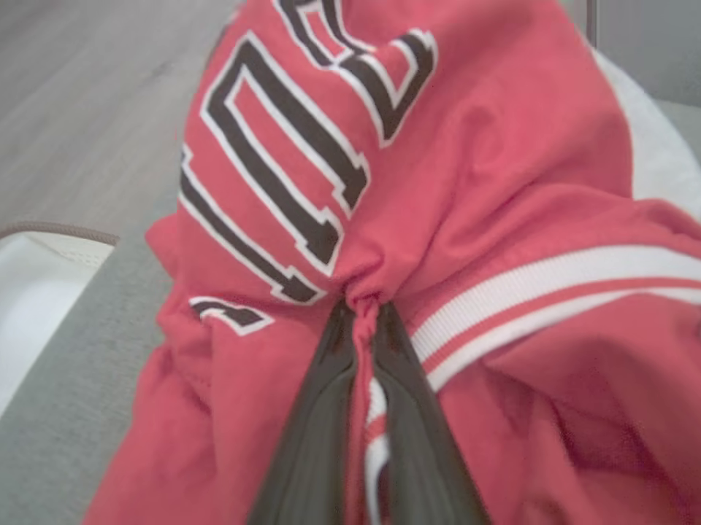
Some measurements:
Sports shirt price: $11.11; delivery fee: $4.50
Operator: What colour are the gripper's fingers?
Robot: The gripper's fingers are dark grey.
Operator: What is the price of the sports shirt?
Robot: $11.11
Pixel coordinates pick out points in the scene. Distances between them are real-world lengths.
Operator: Quick check: how far is pixel (40, 291) from pixel (407, 175)?
Robot: Roughly 24 inches in a straight line.
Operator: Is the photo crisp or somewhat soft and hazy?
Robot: Somewhat soft and hazy
Operator: How far into the scene is the red garment seen at (480, 183), counting from the camera?
Robot: Looks like 4 inches.
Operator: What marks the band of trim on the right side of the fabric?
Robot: White stripes
